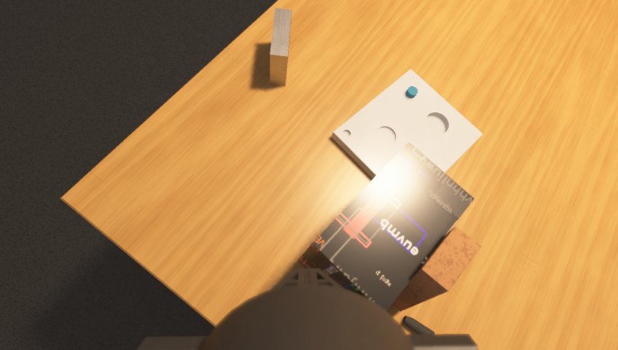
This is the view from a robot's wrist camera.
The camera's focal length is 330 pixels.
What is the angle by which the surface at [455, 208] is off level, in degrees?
0 degrees

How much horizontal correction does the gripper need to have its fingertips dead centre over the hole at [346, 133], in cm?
19 centimetres

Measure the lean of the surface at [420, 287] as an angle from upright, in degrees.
0 degrees

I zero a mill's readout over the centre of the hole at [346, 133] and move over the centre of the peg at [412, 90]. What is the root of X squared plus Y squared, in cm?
11 centimetres

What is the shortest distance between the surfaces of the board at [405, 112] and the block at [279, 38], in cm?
9 centimetres

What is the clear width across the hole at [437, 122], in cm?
3 centimetres

